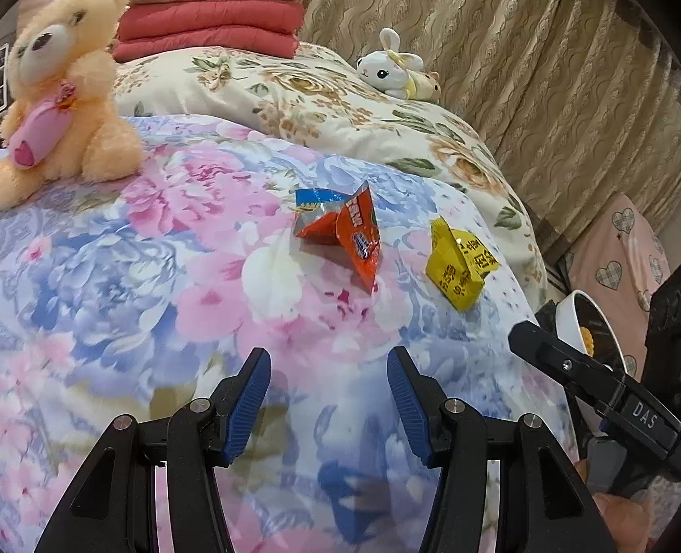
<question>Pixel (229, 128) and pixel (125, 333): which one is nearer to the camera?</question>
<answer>pixel (125, 333)</answer>
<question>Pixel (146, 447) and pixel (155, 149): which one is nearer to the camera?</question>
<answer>pixel (146, 447)</answer>
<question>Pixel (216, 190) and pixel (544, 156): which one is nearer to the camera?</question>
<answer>pixel (216, 190)</answer>
